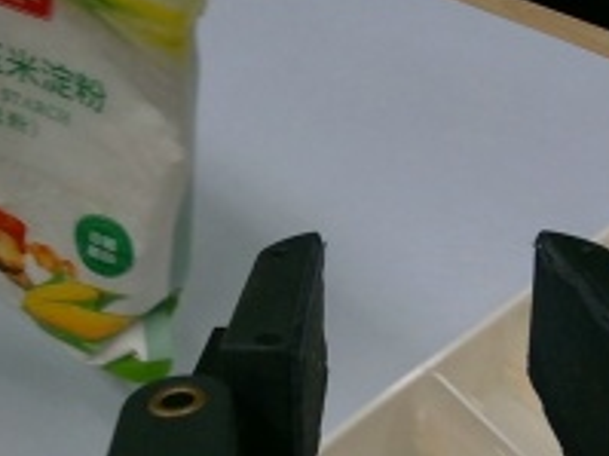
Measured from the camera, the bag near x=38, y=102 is 23 cm away.
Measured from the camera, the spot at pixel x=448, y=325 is 31 cm away.
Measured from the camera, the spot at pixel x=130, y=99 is 21 cm away.
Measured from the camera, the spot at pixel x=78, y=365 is 32 cm away.
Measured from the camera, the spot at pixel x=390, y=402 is 23 cm away.
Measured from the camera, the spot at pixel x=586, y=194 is 37 cm away.
